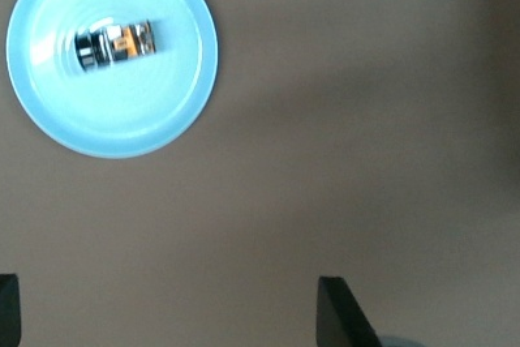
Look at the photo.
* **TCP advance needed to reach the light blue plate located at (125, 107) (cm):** 31
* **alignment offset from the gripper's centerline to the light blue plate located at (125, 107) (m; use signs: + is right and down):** [-0.06, -0.04]
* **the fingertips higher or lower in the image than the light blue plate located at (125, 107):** lower
